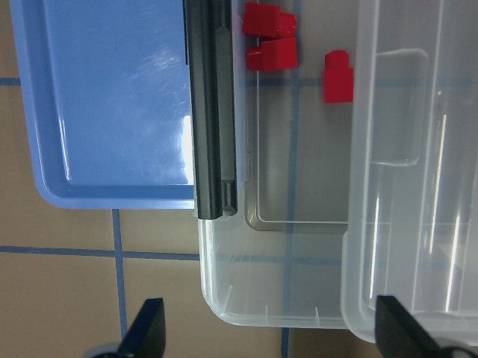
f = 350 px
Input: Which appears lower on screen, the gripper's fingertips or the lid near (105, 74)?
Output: the gripper's fingertips
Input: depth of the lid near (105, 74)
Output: 43.7 centimetres
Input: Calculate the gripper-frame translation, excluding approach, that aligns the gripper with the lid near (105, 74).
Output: 18.6 centimetres left; 15.9 centimetres up
